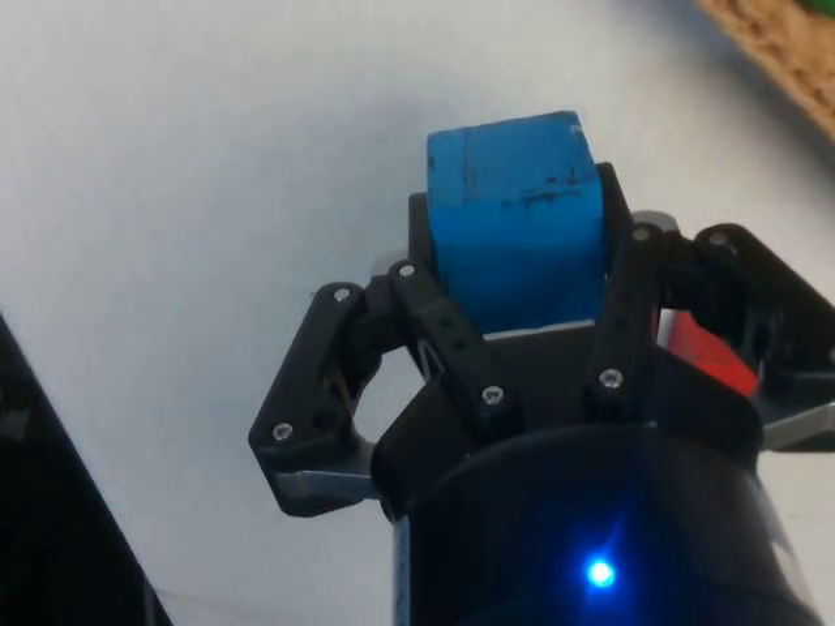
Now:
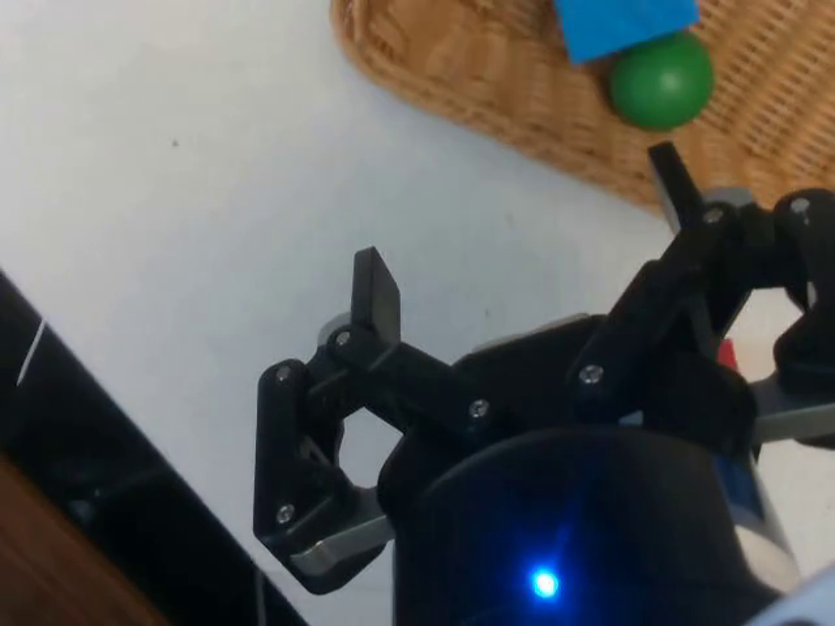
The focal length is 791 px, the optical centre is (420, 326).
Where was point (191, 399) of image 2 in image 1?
[98, 294]
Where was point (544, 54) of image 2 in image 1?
out of view
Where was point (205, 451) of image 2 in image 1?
[97, 368]
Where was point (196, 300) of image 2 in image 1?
[147, 157]
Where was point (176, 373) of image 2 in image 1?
[88, 255]
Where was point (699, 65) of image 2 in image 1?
out of view
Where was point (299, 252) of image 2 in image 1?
[308, 114]
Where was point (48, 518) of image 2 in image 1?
out of view
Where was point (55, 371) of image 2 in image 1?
out of view
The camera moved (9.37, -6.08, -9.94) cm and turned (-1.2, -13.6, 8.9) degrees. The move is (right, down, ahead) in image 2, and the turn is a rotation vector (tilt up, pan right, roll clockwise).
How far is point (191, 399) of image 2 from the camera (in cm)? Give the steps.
In image 1: (98, 294)
Lens distortion: small
With the camera's turn undone = (98, 294) rotated by (1.2, 13.6, -8.9) degrees = (298, 313)
Shift in x = 298 − 191 = 107 px
Pixels from centre = 298 − 420 = -122 px
Depth = (focal length × move right − pixels from centre × move ahead) / shift = (791 × 9.37 − (-122) × (-9.94)) / 107 = (7411.67 − 1212.68) / 107 = 6198.99 / 107 = 57.9 cm
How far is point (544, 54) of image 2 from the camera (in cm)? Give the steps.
In image 1: out of view, so can't triangulate
Depth by eye ≈ 36.5 cm
